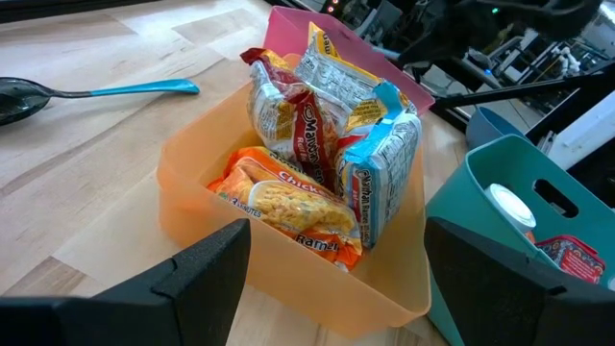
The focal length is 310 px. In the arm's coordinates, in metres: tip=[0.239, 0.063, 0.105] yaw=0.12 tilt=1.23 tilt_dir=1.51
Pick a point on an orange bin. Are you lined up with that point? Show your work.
Orange bin: pixel (370, 299)
Going straight down, the gripper lands: below the image
Gap right in the image ≈ 0.063 m
Gap up in the image ≈ 0.019 m
Image right, in the arm's axes = (cos(yaw), sin(yaw)) = (cos(0.12), sin(0.12)) = (0.993, 0.120)
Image up, in the arm's axes = (-sin(yaw), cos(yaw)) = (-0.120, 0.993)
Move = gap right × image right + gap up × image up = 0.063 × (0.993, 0.120) + 0.019 × (-0.120, 0.993) = (0.060, 0.026) m
Target = tip + move = (0.239, 0.063) + (0.060, 0.026) = (0.299, 0.089) m
Distance to move = √(0.060² + 0.026²) = 0.065 m
Lined up (within 0.02 m)? 0.065 ≥ 0.02, so no
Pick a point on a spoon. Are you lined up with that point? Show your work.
Spoon: pixel (26, 95)
Going straight down, the gripper lands: below the image
Gap right in the image ≈ -0.180 m
Gap up in the image ≈ 0.128 m
Image right, in the arm's axes = (cos(yaw), sin(yaw)) = (cos(0.12), sin(0.12)) = (0.993, 0.120)
Image up, in the arm's axes = (-sin(yaw), cos(yaw)) = (-0.120, 0.993)
Move = gap right × image right + gap up × image up = -0.180 × (0.993, 0.120) + 0.128 × (-0.120, 0.993) = (-0.194, 0.106) m
Target = tip + move = (0.239, 0.063) + (-0.194, 0.106) = (0.045, 0.169) m
Distance to move = √((-0.194)² + 0.106²) = 0.221 m
Lined up (within 0.02 m)? 0.221 ≥ 0.02, so no
